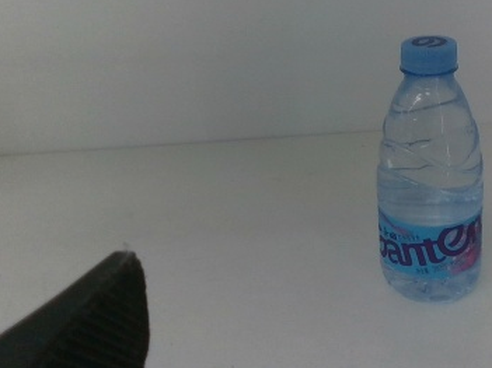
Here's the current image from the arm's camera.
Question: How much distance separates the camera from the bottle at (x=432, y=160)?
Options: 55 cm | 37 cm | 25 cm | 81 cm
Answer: 37 cm

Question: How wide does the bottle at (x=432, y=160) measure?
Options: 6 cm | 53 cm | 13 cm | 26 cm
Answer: 6 cm

